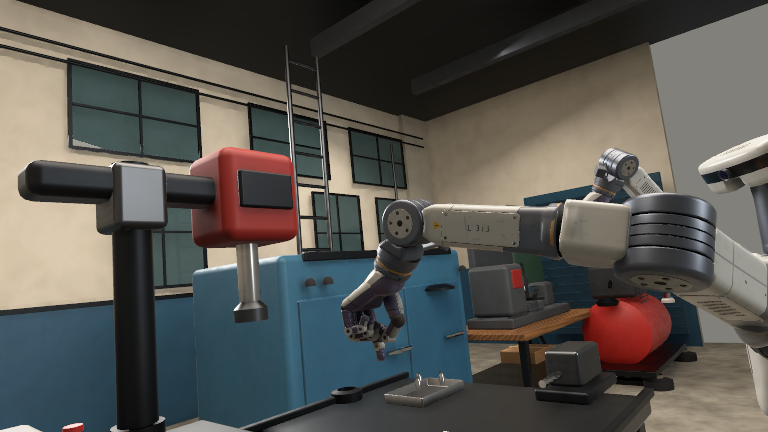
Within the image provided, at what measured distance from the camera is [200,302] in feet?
11.552

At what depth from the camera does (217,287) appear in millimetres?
3370

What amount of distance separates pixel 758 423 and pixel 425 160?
21.919ft

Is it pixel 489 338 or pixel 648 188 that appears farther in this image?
pixel 489 338

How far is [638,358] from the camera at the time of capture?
4918mm

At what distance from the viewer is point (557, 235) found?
553 mm

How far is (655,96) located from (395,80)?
379.7 cm

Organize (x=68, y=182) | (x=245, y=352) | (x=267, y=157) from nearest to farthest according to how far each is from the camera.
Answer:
(x=68, y=182), (x=267, y=157), (x=245, y=352)

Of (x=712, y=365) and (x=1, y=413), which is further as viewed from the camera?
(x=712, y=365)

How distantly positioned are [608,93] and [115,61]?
671.8 centimetres

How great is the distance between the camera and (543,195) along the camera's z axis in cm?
757.3

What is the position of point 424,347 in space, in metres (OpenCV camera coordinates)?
(0.325, 1.054, 3.792)

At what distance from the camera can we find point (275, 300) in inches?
114.93

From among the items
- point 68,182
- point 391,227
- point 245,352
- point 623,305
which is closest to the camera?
point 391,227

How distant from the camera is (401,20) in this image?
566.5 cm

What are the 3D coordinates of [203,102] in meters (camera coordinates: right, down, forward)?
(-2.275, -1.431, 5.961)

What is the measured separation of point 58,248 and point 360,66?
4333 millimetres

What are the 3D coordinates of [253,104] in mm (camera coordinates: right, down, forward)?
(-1775, -1516, 6431)

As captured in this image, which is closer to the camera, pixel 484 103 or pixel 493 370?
pixel 493 370

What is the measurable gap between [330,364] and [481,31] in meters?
4.819

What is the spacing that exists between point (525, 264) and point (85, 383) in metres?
5.367

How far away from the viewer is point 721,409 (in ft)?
12.617

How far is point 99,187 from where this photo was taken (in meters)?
1.209
